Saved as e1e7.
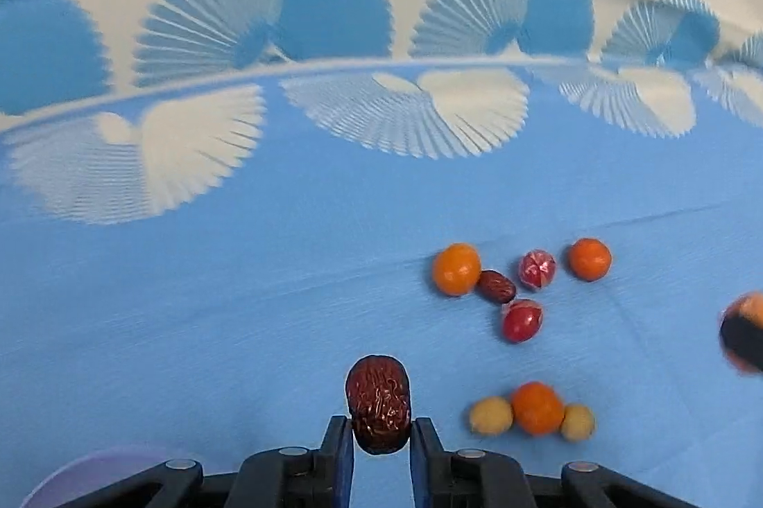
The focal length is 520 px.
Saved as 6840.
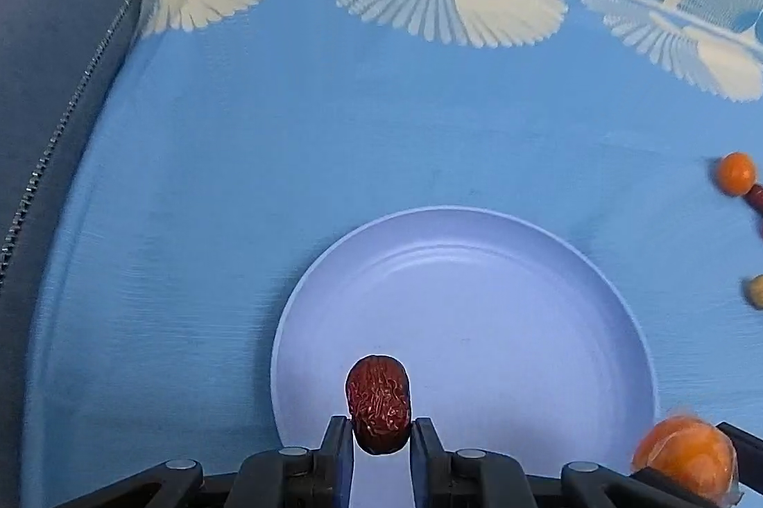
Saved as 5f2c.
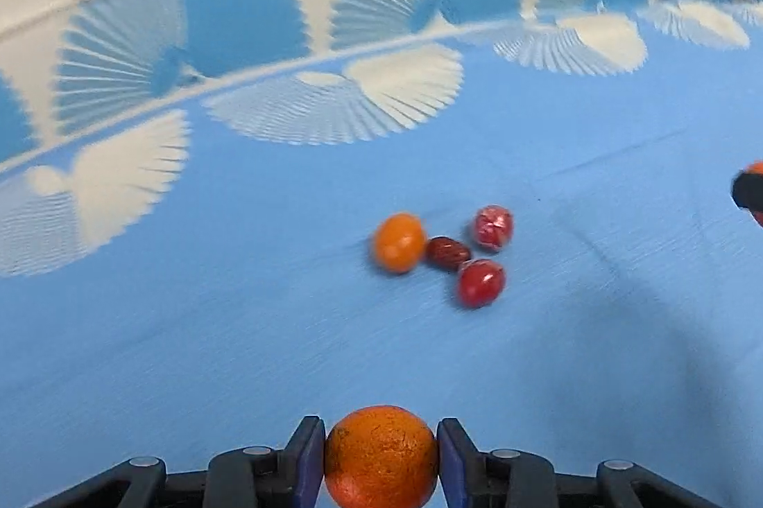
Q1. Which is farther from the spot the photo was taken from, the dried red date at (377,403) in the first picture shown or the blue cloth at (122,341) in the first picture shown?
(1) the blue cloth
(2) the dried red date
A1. 1

